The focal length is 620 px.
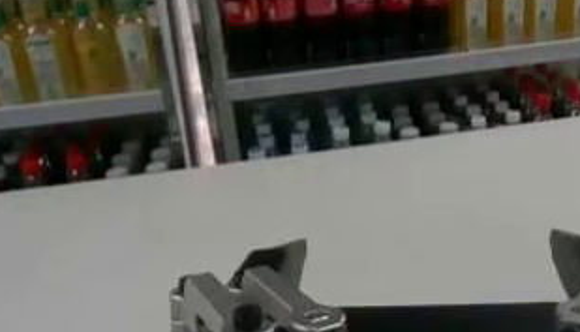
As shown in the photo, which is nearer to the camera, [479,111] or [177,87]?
[177,87]

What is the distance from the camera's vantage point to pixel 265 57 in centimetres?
116.6

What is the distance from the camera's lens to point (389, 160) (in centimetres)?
60.6

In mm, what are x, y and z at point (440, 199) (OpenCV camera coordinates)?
(130, 30, 524)

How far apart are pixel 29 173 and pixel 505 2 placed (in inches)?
36.69

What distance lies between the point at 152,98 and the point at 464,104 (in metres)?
0.634

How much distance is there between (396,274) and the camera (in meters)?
0.440

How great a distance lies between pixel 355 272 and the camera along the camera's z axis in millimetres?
450

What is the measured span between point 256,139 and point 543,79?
643mm

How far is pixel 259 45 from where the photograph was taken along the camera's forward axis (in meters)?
1.152

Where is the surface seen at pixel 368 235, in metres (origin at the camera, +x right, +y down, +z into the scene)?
(0.063, 0.055, 0.491)

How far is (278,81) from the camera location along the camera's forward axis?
1140 millimetres

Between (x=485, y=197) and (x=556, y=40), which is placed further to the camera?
(x=556, y=40)

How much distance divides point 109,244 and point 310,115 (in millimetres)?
883

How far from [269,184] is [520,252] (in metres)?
0.247

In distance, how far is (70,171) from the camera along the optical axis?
3.979 feet

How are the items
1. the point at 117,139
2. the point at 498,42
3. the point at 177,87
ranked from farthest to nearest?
the point at 117,139
the point at 498,42
the point at 177,87

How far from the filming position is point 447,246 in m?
0.461

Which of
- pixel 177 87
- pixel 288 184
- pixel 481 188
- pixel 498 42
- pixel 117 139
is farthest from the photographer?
pixel 117 139

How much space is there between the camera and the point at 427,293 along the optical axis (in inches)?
16.34

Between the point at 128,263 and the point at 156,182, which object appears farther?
the point at 156,182

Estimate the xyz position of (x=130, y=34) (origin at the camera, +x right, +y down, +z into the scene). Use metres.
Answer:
(-0.271, -0.231, 1.127)

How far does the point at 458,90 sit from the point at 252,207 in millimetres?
939
